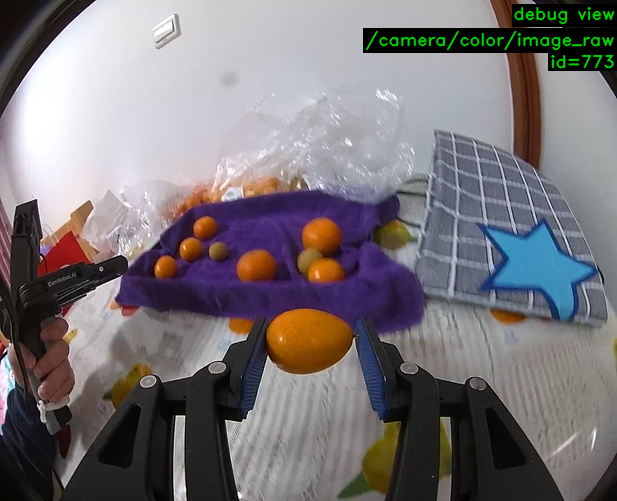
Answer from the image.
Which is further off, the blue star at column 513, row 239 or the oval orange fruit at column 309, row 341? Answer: the blue star
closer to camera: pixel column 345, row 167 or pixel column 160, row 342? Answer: It's pixel column 160, row 342.
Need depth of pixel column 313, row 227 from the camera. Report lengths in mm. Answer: About 253 mm.
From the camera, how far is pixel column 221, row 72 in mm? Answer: I'd say 386 mm.
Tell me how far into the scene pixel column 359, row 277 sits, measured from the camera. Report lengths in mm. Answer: It's roughly 178 mm from the lens.
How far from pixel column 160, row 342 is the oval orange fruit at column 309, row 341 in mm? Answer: 205 mm
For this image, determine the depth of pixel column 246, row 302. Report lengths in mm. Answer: 205 mm, roughly.
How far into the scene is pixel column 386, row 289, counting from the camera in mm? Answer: I'd estimate 170 mm.
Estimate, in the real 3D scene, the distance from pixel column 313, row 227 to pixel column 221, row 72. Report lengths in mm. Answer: It's about 474 mm.
